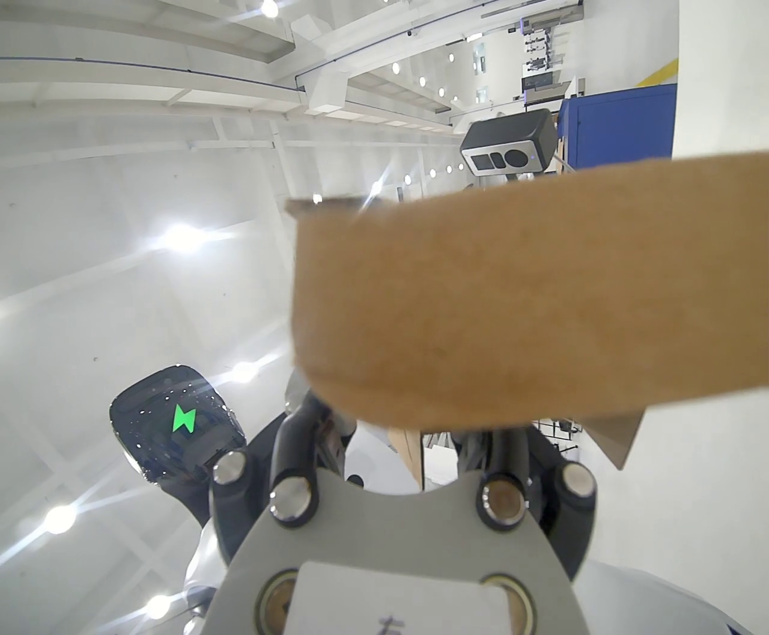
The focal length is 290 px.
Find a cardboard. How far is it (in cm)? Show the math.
Position in the image: (604, 291)
Opposite edges: (523, 182), (550, 414)
Span in pixels = sqrt((550 - 523)**2 + (414 - 182)**2) = 234 px
Physical span ~ 5.1 cm
Distance = focal length * physical span / span in pixels = 290 * 5.1 / 234 = 6.3 cm
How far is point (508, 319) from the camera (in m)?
0.06
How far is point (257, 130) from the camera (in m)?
3.99
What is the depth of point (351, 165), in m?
5.37
